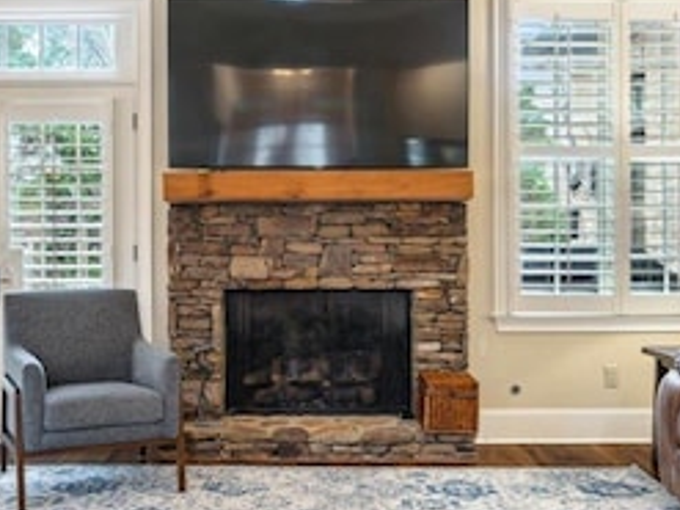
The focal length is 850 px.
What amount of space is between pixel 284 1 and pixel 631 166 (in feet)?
7.31

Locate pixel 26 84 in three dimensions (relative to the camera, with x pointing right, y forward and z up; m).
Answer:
(-1.83, 4.87, 1.00)

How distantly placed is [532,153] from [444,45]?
83cm

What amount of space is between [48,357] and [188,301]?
2.83 feet

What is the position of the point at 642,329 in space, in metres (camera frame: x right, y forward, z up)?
(1.76, 5.03, -0.43)

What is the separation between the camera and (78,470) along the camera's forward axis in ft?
14.1

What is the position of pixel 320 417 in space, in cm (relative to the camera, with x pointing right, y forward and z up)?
(-11, 470, -89)

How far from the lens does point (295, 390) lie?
494 centimetres

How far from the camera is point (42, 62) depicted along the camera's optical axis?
495 cm

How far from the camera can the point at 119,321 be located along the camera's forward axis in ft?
14.4

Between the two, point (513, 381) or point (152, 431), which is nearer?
point (152, 431)

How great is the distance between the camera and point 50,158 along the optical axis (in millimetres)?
4878

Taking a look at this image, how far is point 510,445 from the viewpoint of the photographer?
16.3 feet

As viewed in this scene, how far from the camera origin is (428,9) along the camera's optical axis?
185 inches

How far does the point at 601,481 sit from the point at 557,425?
2.65 ft

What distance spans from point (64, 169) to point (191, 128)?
2.70 ft

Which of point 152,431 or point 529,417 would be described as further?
point 529,417

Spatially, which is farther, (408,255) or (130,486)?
(408,255)

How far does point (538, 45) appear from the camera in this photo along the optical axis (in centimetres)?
499

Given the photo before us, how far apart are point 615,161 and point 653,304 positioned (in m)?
0.86

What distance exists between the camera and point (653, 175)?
505 cm
